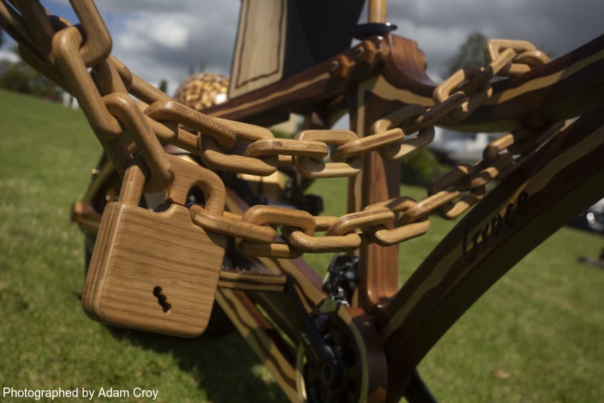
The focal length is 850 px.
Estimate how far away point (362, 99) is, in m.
1.133
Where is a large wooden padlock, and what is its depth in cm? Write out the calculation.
Pixel: (157, 256)
Edge pixels: (135, 328), (185, 161)
Span in pixels = √((185 - 135)² + (328 - 161)²) = 174 px
Actual span ≈ 14.5 cm
Depth = focal length · actual span / span in pixels = 850 · 14.5 / 174 = 70.8 cm
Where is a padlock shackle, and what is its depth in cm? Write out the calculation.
Pixel: (177, 185)
Edge pixels: (123, 178), (225, 191)
Span in pixels = √((225 - 123)² + (191 - 178)²) = 103 px
Actual span ≈ 8.8 cm
Depth = focal length · actual span / span in pixels = 850 · 8.8 / 103 = 72.6 cm
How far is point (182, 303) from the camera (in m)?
0.726
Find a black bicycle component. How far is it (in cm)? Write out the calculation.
Pixel: (342, 278)
Edge pixels: (336, 301), (349, 255)
Span in pixels = √((349 - 336)² + (301 - 255)²) = 48 px
Actual span ≈ 6.2 cm
Depth = focal length · actual span / span in pixels = 850 · 6.2 / 48 = 109.8 cm
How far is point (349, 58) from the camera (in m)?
1.120
